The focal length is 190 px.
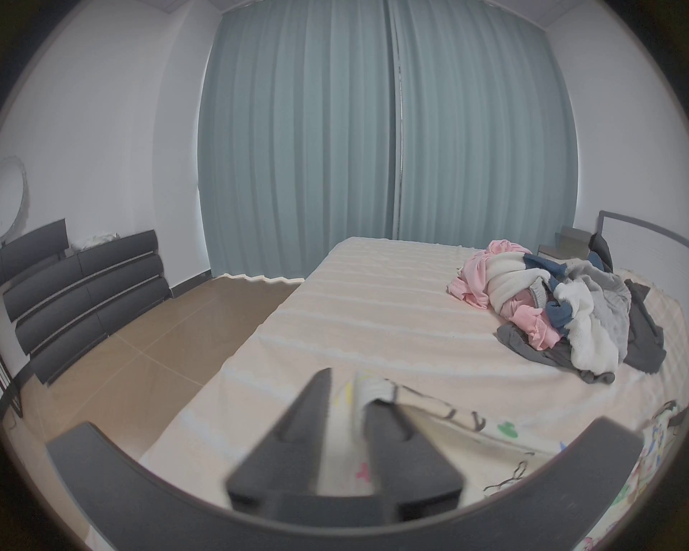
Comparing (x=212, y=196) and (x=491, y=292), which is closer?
(x=491, y=292)

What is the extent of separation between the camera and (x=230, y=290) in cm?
135.4

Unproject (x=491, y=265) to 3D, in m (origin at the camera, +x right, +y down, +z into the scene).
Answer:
(0.294, -0.019, 0.310)

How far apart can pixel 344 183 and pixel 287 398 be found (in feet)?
4.08

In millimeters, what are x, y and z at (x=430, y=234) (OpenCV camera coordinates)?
(594, -280, 1196)

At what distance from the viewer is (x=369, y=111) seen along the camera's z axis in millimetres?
954

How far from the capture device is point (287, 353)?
233 mm

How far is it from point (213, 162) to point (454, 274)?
1804 millimetres

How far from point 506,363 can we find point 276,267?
60.44 inches

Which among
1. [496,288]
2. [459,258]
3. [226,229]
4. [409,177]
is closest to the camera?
[496,288]

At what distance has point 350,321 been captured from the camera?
304mm

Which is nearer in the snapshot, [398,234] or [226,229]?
[398,234]

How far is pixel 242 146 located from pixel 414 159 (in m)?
1.25

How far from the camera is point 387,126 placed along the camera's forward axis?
973 mm

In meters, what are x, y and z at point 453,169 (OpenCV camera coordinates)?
(0.727, -0.700, 1.015)

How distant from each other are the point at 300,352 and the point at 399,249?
0.66m

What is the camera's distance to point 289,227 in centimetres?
134.7

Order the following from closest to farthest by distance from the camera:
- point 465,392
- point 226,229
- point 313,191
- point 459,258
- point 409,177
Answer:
1. point 465,392
2. point 459,258
3. point 409,177
4. point 313,191
5. point 226,229

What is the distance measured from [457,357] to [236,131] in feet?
5.85

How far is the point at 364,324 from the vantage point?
0.29 meters

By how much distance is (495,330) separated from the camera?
25.7cm

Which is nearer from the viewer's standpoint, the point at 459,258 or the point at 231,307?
the point at 459,258

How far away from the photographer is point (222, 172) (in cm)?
121.1
